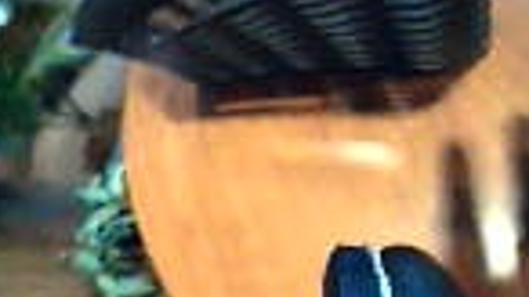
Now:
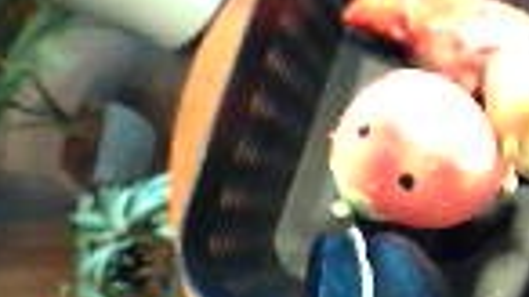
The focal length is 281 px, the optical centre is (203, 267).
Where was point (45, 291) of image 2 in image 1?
[51, 270]
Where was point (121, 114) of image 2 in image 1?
hidden
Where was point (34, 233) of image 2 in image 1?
[55, 228]
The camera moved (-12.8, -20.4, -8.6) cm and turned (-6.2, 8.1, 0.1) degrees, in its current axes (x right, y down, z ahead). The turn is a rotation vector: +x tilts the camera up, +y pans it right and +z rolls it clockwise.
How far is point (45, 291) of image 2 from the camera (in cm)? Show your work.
Same point in image 1: (51, 270)
Lens distortion: too large to triangulate
Estimated depth: about 112.4 cm
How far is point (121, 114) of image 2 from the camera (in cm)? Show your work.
Same point in image 1: hidden, so can't triangulate
Estimated depth: about 123.3 cm
